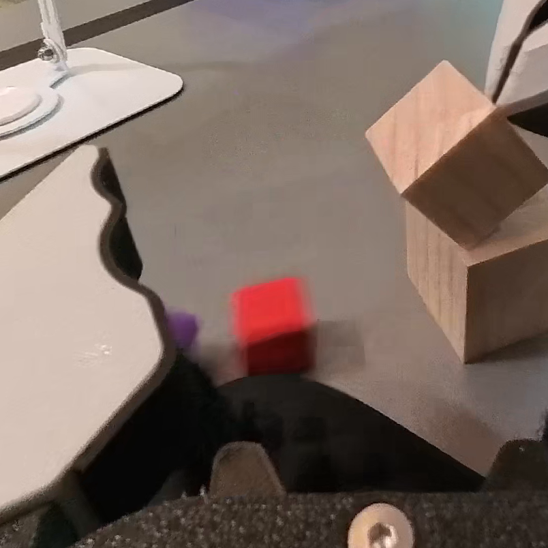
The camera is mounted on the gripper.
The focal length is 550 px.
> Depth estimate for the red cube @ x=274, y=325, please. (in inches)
8.2 in
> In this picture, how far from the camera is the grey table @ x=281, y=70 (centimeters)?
42.5 cm
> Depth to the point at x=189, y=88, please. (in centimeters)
42.2 cm
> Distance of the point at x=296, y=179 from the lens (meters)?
0.312 m
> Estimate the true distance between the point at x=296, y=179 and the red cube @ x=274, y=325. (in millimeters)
128 mm
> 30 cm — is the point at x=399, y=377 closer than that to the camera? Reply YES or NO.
YES
